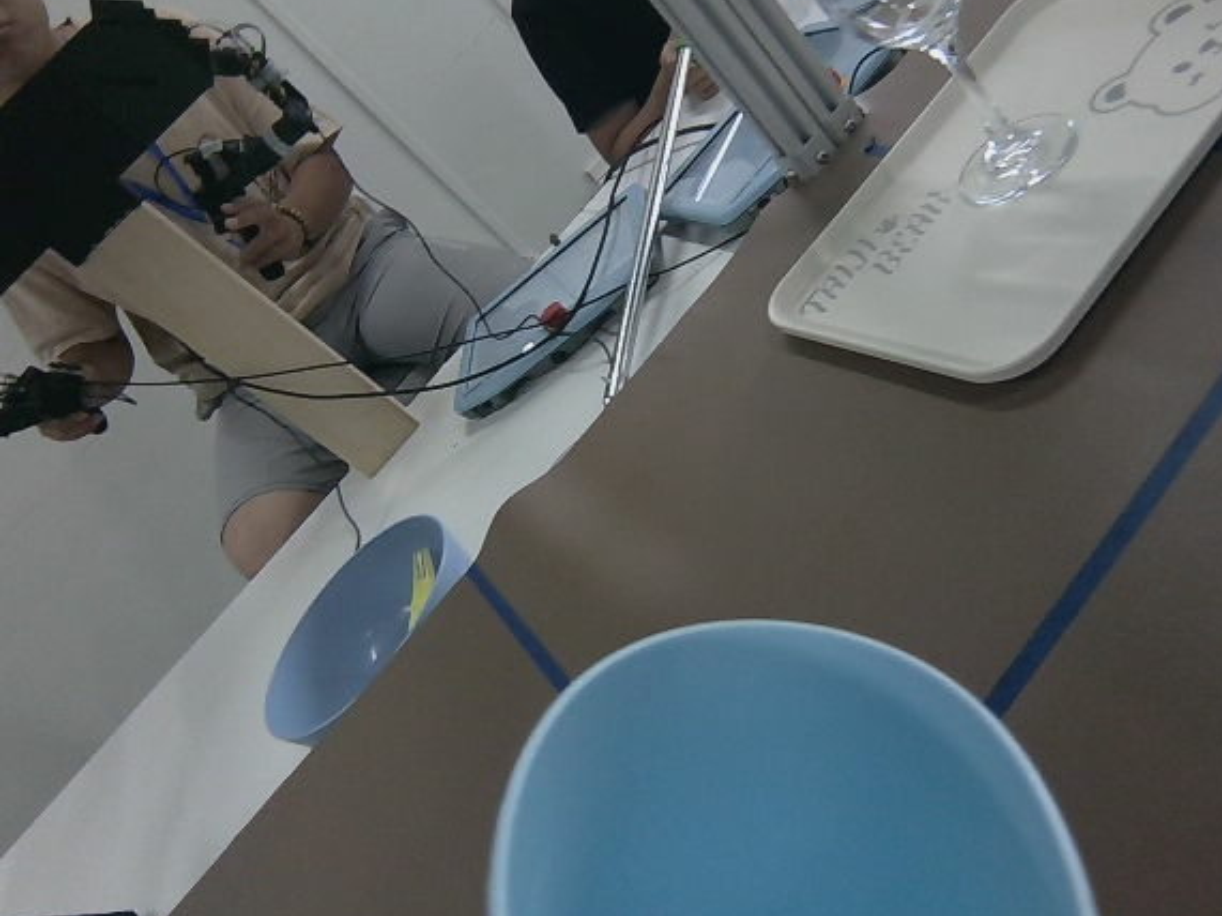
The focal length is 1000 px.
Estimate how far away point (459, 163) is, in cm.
249.1
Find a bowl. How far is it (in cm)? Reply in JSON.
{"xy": [354, 626], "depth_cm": 82.8}
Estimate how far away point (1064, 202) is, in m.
0.508
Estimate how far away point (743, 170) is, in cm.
101.2
